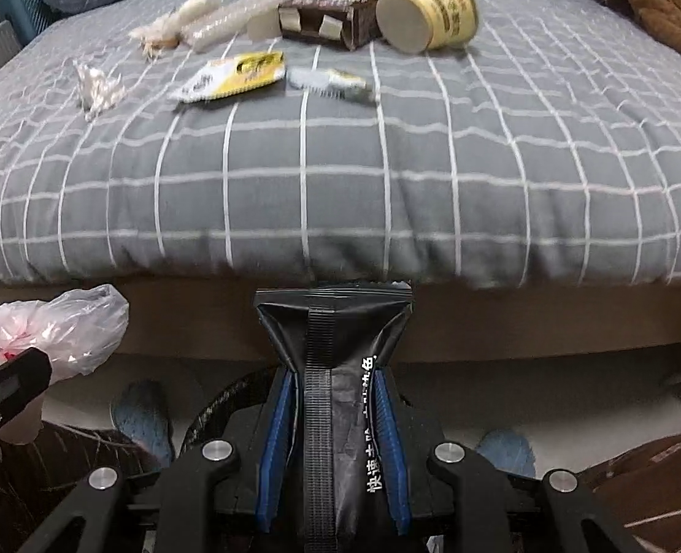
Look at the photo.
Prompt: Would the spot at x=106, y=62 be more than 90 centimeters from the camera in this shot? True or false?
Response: false

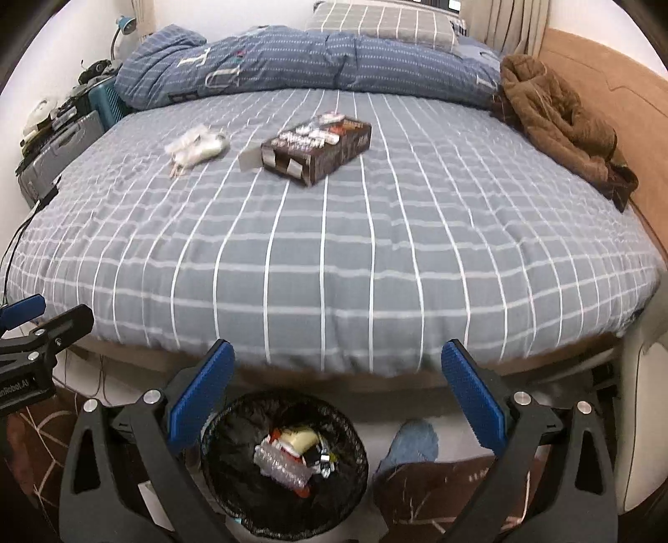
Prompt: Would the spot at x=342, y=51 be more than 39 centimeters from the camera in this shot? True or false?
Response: true

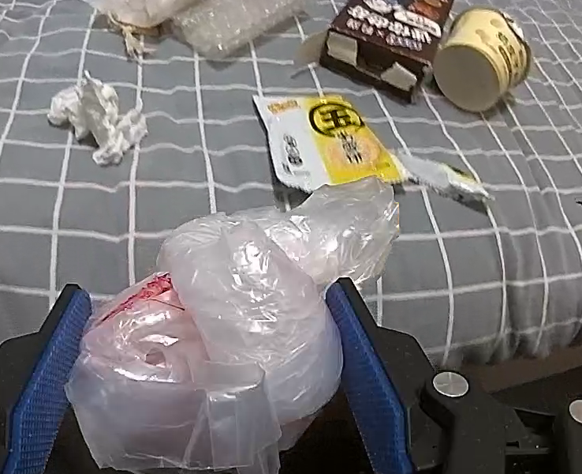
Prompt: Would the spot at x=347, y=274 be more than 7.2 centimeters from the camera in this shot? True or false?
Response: true

